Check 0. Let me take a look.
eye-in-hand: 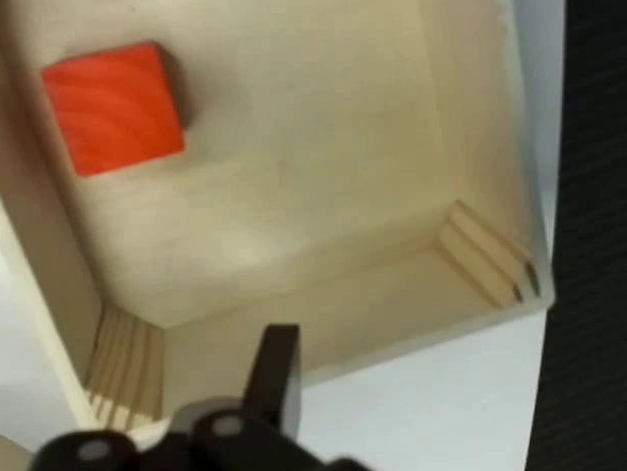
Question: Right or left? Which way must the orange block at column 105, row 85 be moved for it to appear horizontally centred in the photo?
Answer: right

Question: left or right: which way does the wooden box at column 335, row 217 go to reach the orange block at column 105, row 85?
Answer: left

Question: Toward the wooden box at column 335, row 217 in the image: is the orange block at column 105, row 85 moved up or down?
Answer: down

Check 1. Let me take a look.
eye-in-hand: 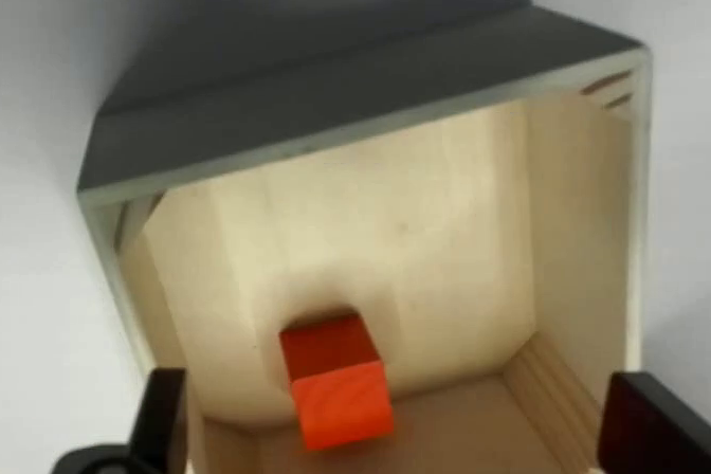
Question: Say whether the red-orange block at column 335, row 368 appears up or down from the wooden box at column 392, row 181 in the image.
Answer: down

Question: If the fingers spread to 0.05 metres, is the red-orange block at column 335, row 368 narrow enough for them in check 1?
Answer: yep

